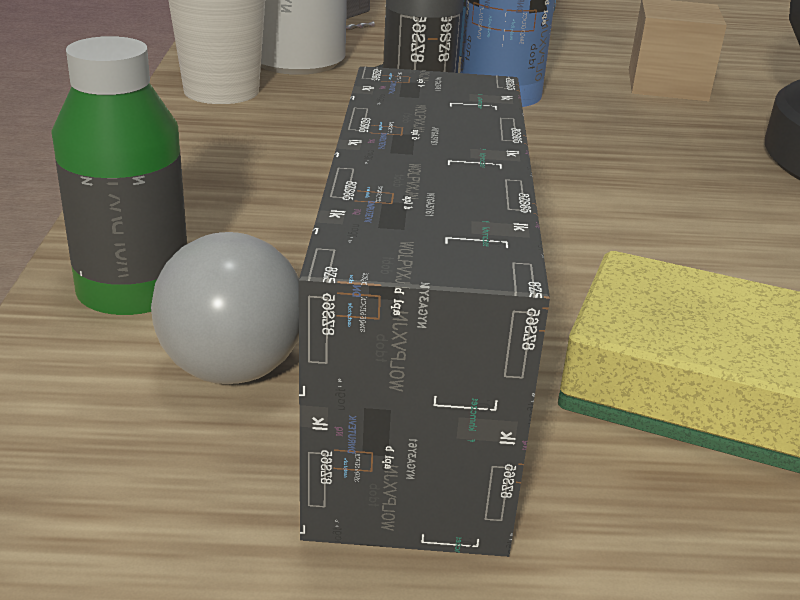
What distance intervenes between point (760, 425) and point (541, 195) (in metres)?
0.22

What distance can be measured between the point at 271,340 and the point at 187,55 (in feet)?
1.04

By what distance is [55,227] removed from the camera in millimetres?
467

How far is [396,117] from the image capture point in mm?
350

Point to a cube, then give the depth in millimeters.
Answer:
(676, 49), 652 millimeters

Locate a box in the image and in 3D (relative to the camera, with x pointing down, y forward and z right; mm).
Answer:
[421,318], at (5, 256, 6)

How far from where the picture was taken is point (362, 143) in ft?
1.08

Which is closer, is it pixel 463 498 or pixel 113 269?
pixel 463 498

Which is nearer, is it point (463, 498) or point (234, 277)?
point (463, 498)

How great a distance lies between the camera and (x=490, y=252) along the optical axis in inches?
10.56

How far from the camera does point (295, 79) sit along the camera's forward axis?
0.66m

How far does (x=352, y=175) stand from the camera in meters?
0.31

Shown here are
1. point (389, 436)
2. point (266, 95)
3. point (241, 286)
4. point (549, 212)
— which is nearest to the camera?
point (389, 436)

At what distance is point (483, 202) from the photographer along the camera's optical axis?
295mm

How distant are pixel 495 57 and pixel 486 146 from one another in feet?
1.01

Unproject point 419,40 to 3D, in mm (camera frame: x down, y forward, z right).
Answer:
(-158, 588, 12)

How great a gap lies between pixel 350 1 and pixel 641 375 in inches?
20.88

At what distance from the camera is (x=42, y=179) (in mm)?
1979

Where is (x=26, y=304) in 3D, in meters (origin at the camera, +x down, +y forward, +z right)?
(0.002, 0.409, -0.158)
